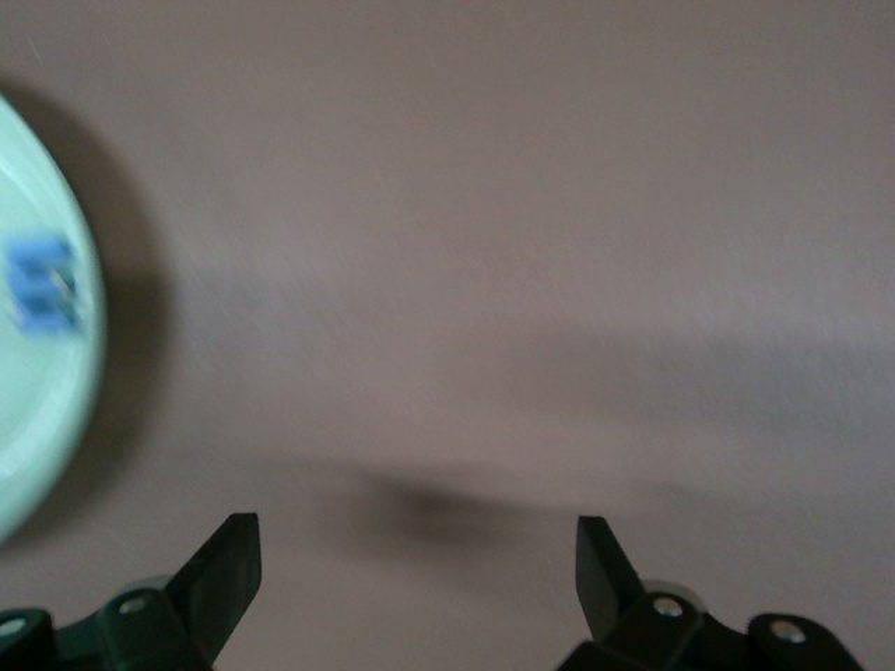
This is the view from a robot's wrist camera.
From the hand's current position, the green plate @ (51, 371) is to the left.
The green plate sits 20.2 cm from the camera.
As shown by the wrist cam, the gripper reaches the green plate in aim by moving up.
